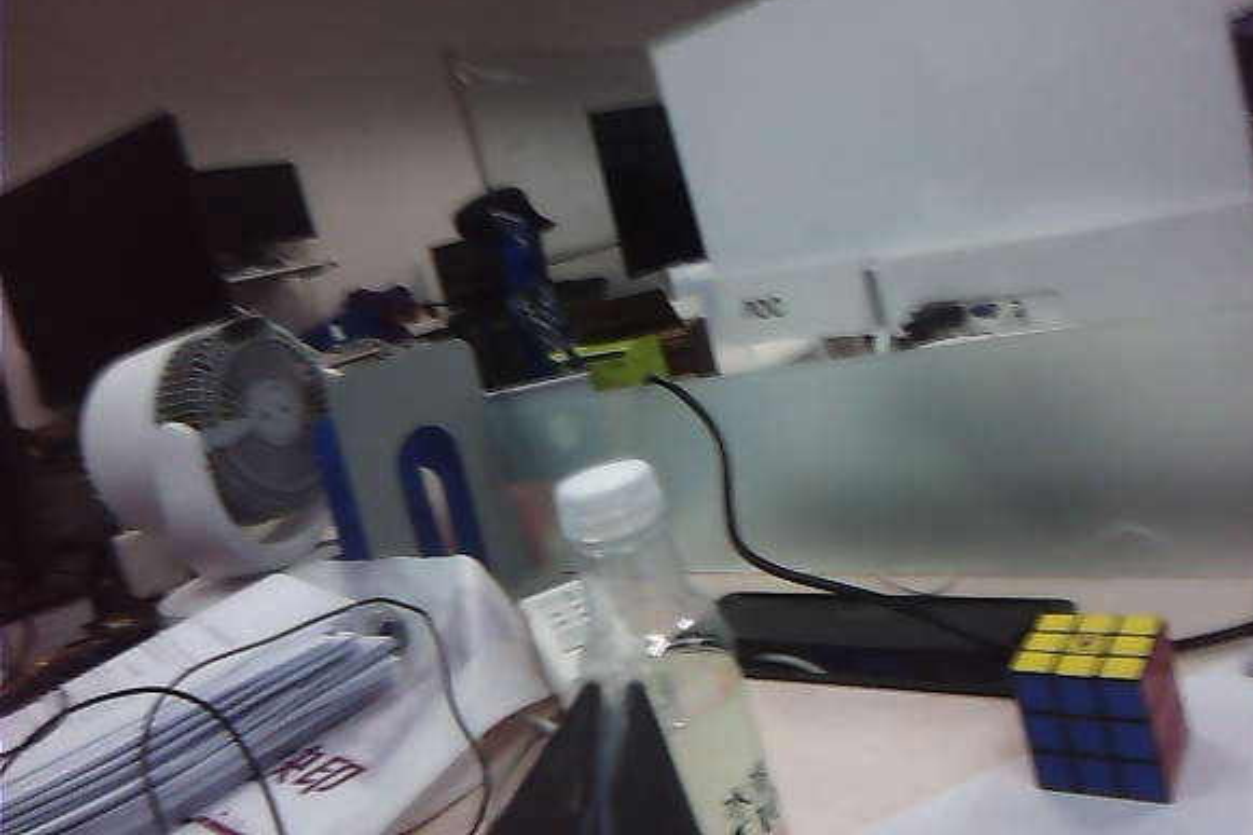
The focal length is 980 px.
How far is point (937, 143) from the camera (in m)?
0.793
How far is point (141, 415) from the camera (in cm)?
88.5
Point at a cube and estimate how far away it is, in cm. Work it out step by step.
Position in the image: (1100, 708)
Endpoints: (1019, 708), (1182, 708)
Apparent span = 1182 - 1019 = 163 px
Actual span ~ 7.5 cm
Depth = focal length * actual span / apparent span = 980 * 7.5 / 163 = 45.1 cm
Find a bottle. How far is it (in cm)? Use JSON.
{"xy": [658, 665], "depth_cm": 37.6}
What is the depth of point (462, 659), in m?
0.631
